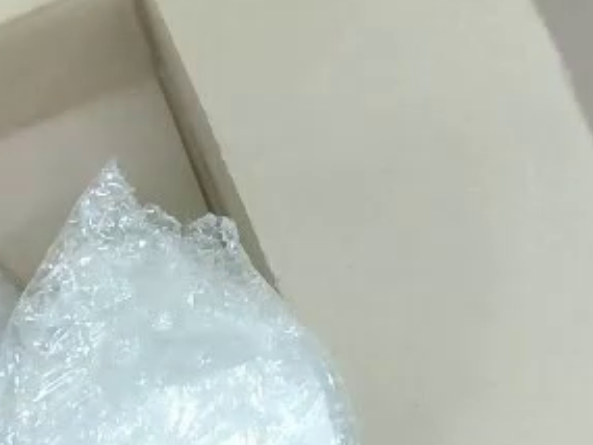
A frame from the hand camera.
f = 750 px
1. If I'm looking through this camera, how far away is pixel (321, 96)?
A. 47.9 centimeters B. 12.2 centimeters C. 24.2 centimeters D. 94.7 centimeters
C
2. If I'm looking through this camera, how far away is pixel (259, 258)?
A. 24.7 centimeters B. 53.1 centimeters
A
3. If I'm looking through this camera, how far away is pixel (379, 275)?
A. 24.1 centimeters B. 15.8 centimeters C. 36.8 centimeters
A
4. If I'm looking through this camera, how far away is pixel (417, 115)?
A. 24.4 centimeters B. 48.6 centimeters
A
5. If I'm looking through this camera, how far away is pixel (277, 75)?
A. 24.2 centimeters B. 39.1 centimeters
A
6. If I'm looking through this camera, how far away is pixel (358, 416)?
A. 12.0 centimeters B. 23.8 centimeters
B
